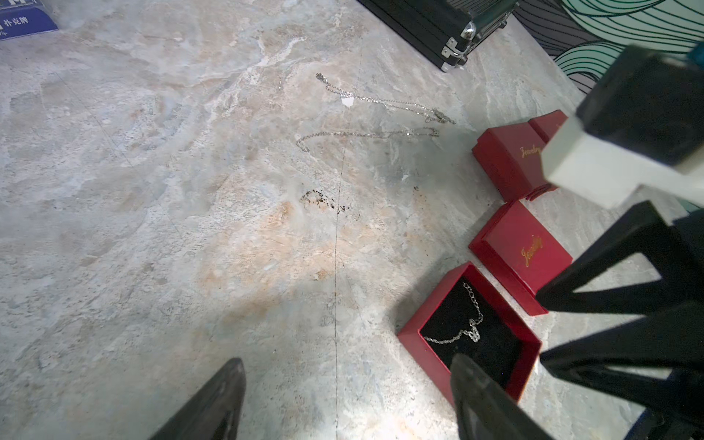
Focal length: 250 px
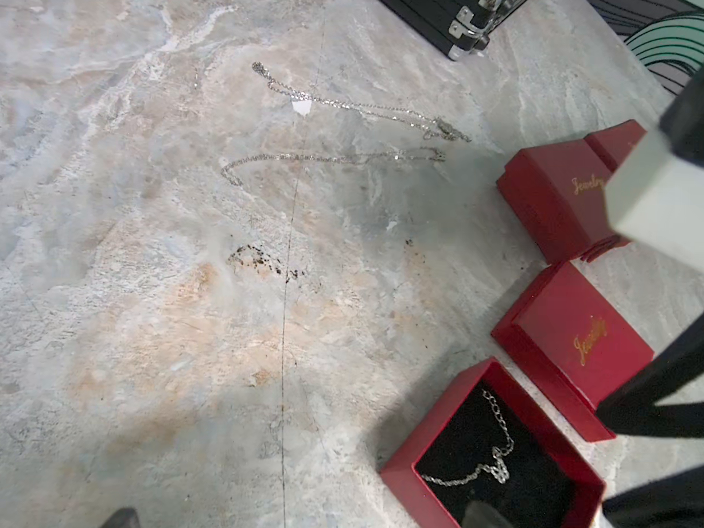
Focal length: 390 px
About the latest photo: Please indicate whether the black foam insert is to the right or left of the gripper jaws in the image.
right
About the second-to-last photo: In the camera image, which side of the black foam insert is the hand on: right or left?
left
